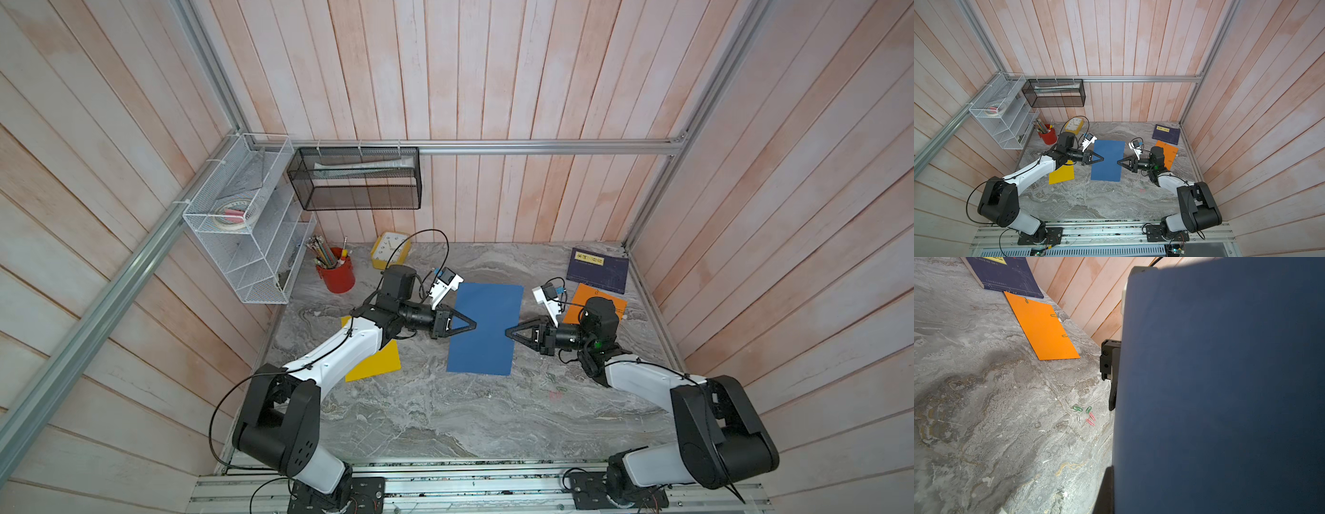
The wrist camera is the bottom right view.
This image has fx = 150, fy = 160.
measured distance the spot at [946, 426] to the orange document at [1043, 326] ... 32.0cm
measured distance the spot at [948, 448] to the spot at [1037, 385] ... 16.4cm
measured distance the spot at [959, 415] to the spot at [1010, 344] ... 17.5cm
